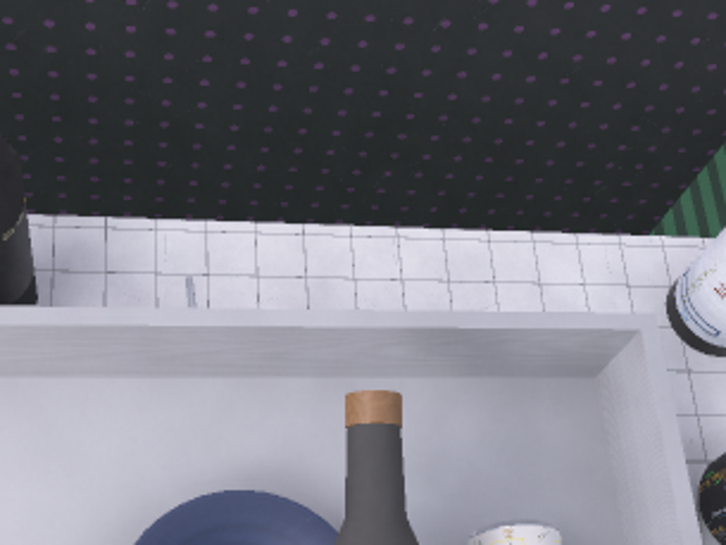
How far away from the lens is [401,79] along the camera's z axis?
112.2 cm

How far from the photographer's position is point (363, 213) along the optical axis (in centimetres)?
133.3

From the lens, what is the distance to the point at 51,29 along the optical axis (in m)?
1.021

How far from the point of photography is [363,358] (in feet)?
2.262

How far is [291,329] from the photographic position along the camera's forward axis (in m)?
0.646

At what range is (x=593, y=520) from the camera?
0.700m

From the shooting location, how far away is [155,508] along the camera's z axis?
2.133 feet
